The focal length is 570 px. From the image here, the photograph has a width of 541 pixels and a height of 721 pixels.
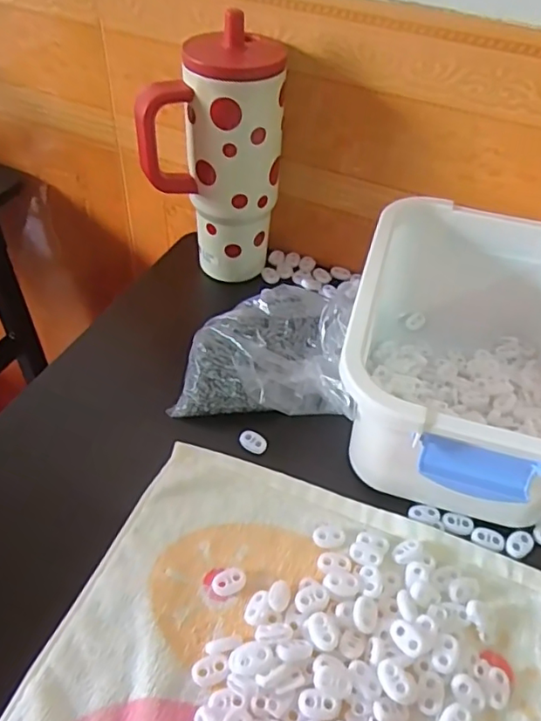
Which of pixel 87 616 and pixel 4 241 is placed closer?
pixel 87 616

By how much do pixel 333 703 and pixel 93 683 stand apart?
138 millimetres

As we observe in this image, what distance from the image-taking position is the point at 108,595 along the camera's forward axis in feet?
1.191

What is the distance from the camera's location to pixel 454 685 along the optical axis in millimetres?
328

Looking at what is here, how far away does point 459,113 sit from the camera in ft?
1.533

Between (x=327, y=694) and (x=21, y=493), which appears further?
(x=21, y=493)

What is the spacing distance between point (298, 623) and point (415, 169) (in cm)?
39.2

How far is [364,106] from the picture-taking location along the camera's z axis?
50.2 cm

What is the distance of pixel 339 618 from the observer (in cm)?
35.2

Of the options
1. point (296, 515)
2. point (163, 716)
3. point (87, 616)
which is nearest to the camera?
point (163, 716)

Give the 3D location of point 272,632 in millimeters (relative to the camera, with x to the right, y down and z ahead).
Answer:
(1, 164, 342)

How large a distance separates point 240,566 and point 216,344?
179 millimetres

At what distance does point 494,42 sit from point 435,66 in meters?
0.045

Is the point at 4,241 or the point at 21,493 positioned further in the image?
the point at 4,241

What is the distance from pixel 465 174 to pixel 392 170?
2.70 inches

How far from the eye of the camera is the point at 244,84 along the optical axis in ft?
1.469

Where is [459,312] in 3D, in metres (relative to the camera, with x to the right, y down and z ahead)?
(0.183, -0.046, 0.547)

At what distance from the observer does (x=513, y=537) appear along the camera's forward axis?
1.331ft

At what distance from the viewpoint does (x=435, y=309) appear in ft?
1.802

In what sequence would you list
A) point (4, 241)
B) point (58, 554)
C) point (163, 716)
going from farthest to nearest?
point (4, 241) → point (58, 554) → point (163, 716)

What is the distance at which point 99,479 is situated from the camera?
61.5 centimetres

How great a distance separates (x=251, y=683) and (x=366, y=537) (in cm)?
12.4

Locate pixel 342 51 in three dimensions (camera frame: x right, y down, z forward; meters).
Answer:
(0.060, -0.259, 0.475)
